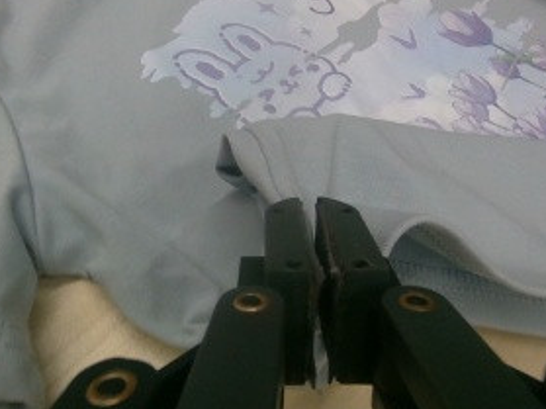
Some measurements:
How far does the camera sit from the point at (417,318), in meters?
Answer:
Around 0.066 meters.
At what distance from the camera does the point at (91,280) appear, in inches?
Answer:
Around 5.3 inches.
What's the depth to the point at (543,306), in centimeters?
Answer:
About 13.2 centimeters from the camera.
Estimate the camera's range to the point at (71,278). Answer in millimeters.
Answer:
I'd say 134 millimeters.
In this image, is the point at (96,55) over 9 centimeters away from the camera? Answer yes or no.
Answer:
Yes
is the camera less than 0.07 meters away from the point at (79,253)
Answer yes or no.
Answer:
No
